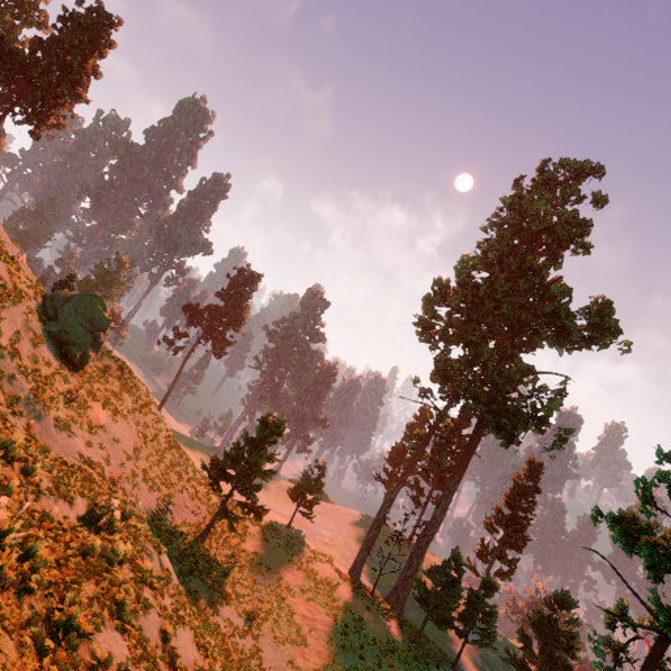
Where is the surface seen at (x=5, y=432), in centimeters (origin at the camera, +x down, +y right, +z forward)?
(297, -1027, 1293)

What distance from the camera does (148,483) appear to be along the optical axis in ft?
79.9

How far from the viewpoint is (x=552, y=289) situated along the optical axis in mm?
31822

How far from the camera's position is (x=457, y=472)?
3505cm

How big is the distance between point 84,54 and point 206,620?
47.1 meters

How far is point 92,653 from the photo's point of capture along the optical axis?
669 cm

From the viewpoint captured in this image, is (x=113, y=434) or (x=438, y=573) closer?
(x=113, y=434)

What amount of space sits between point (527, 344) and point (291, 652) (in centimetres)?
2744

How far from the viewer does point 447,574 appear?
28271 mm

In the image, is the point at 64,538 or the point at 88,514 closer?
the point at 64,538

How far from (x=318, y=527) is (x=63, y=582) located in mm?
39927

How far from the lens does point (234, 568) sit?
1031 inches

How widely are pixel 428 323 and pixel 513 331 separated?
7192mm

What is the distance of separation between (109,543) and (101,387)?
16479 millimetres

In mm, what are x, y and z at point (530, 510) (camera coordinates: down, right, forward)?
(18311, 20590, 46802)

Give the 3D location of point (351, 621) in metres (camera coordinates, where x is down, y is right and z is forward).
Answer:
(16.96, 0.90, 26.50)

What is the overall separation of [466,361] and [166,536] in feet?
86.4

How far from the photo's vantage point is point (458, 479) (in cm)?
3493

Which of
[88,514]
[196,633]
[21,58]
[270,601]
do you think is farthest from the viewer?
[21,58]

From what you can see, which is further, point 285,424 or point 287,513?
point 287,513

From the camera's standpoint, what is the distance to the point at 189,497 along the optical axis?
28555 mm

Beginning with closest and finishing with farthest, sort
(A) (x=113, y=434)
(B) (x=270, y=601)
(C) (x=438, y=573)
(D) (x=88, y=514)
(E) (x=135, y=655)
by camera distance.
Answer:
(E) (x=135, y=655) → (D) (x=88, y=514) → (A) (x=113, y=434) → (B) (x=270, y=601) → (C) (x=438, y=573)

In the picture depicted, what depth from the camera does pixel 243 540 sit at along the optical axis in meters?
29.4
